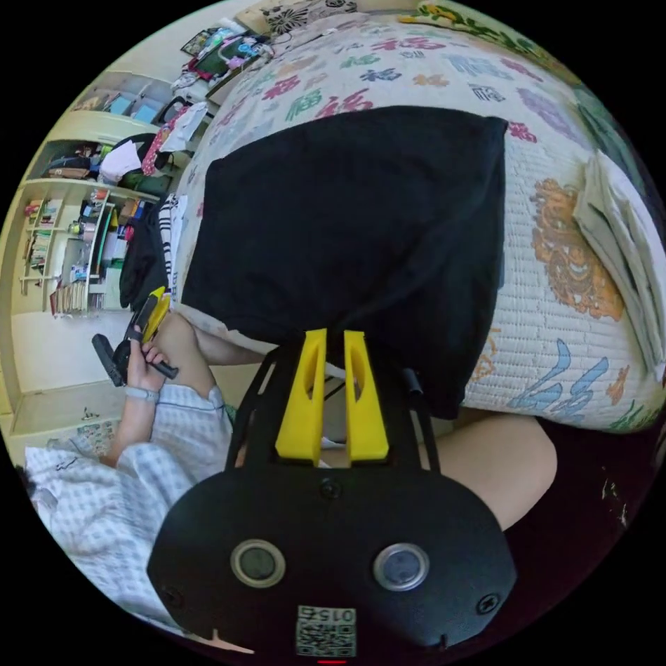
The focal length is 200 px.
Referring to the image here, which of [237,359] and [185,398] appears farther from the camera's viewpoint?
[237,359]

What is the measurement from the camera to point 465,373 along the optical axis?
5.60 inches

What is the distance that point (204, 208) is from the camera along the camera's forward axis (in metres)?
0.291

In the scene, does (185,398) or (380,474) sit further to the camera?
(185,398)

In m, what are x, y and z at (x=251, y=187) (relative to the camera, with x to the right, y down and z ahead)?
(-0.121, -0.216, 0.233)

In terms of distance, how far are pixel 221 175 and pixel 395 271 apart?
1.147 ft

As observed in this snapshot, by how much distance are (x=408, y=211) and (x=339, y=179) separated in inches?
3.41

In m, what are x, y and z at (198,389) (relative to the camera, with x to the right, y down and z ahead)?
(-0.245, 0.101, 0.303)

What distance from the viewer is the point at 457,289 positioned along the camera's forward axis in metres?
0.141

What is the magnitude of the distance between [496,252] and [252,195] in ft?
1.009

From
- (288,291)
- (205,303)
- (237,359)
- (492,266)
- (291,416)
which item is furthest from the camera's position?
(237,359)

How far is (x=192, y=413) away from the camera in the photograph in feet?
0.842

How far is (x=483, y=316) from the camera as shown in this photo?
131 mm

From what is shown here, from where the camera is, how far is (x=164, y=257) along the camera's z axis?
0.381 m

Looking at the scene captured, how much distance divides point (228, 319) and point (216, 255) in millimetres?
115

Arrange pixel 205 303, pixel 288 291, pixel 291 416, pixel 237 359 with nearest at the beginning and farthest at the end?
1. pixel 291 416
2. pixel 288 291
3. pixel 205 303
4. pixel 237 359

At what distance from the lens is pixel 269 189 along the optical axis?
0.220 m

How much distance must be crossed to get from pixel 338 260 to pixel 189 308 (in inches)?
14.09

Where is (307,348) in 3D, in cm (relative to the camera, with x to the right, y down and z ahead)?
(-1.3, 0.8, 10.2)

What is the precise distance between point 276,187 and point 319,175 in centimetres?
6.6

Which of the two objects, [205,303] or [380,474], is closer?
[380,474]

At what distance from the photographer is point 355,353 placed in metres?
0.100

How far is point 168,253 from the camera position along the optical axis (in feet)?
1.261
